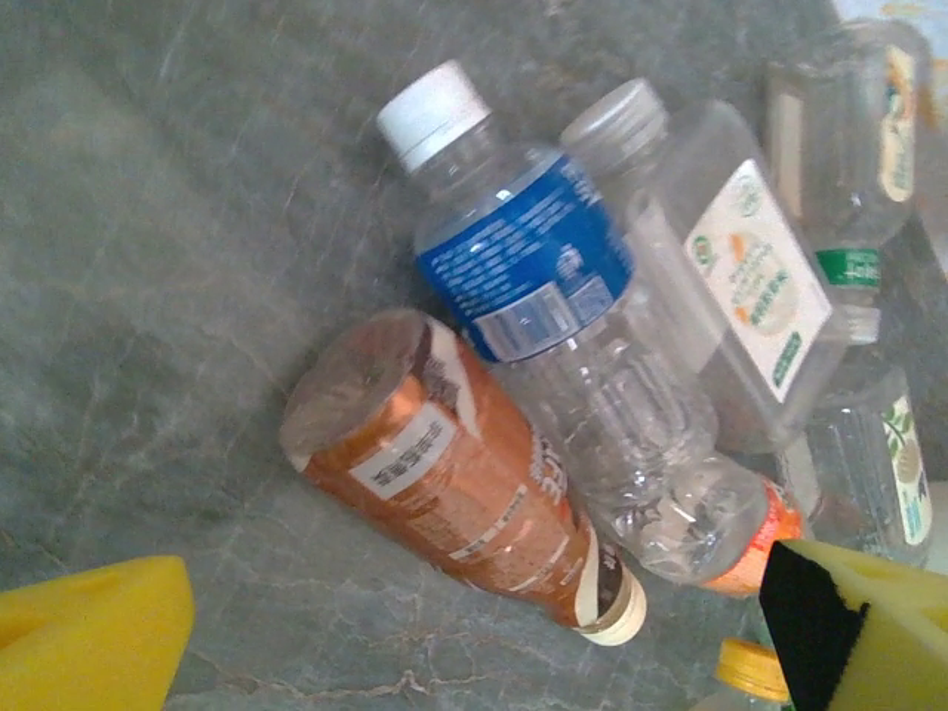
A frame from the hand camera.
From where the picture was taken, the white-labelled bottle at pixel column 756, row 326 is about 241 millimetres away.
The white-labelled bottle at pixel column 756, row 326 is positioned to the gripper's right.
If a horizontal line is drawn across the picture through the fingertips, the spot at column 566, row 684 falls below it.
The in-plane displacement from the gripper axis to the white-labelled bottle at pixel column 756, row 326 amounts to 117 millimetres right and 22 millimetres down.
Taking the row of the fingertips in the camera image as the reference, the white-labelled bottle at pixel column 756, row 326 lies above it.
